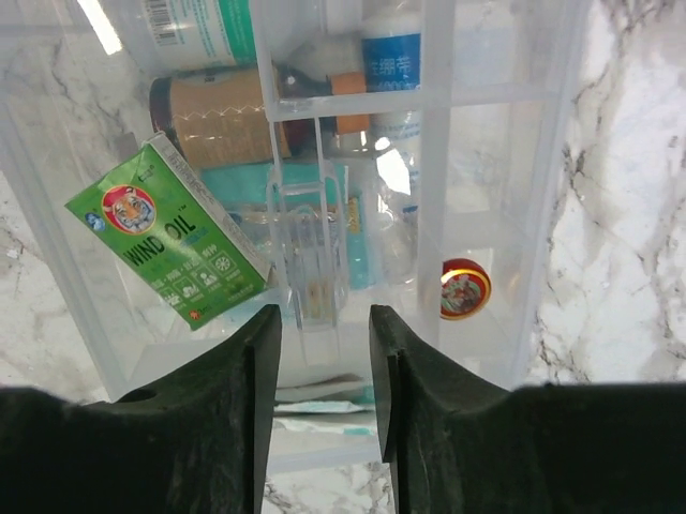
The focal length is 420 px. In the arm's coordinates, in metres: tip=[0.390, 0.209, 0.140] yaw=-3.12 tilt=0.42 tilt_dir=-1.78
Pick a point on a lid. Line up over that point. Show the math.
Lid: pixel (465, 283)
Spot straight below the gripper: (312, 221)
Offset right in the image ~ 0.054 m
Offset up in the image ~ 0.003 m
Image right, in the arm's axes = (cos(yaw), sin(yaw)) = (cos(-3.12), sin(-3.12)) = (-1.000, -0.022)
Image up, in the arm's axes = (-sin(yaw), cos(yaw)) = (0.022, -1.000)
Move = offset right * image right + offset up * image up = 0.054 * (-1.000, -0.022) + 0.003 * (0.022, -1.000) = (-0.054, -0.004) m
New position = tip + move = (0.390, 0.209) + (-0.054, -0.004) = (0.336, 0.205) m
Distance to move = sqrt((-0.054)**2 + (-0.004)**2) = 0.054 m
Lined up to begin with (within 0.02 m)? 0.054 >= 0.02, so no
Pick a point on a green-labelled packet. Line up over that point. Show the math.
Green-labelled packet: pixel (151, 209)
Spot straight below the gripper: (312, 221)
Offset right in the image ~ -0.050 m
Offset up in the image ~ 0.041 m
Image right, in the arm's axes = (cos(yaw), sin(yaw)) = (cos(-3.12), sin(-3.12)) = (-1.000, -0.022)
Image up, in the arm's axes = (-sin(yaw), cos(yaw)) = (0.022, -1.000)
Move = offset right * image right + offset up * image up = -0.050 * (-1.000, -0.022) + 0.041 * (0.022, -1.000) = (0.051, -0.040) m
New position = tip + move = (0.390, 0.209) + (0.051, -0.040) = (0.441, 0.169) m
Distance to move = sqrt(0.051**2 + (-0.040)**2) = 0.065 m
Lined up to begin with (within 0.02 m)? 0.065 >= 0.02, so no
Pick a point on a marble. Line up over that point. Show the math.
Marble: pixel (611, 316)
Spot straight below the gripper: (312, 221)
Offset right in the image ~ 0.233 m
Offset up in the image ~ -0.105 m
Image right, in the arm's axes = (cos(yaw), sin(yaw)) = (cos(-3.12), sin(-3.12)) = (-1.000, -0.022)
Image up, in the arm's axes = (-sin(yaw), cos(yaw)) = (0.022, -1.000)
Move = offset right * image right + offset up * image up = 0.233 * (-1.000, -0.022) + (-0.105) * (0.022, -1.000) = (-0.235, 0.100) m
New position = tip + move = (0.390, 0.209) + (-0.235, 0.100) = (0.155, 0.309) m
Distance to move = sqrt((-0.235)**2 + 0.100**2) = 0.255 m
Lined up to begin with (within 0.02 m)? 0.255 >= 0.02, so no
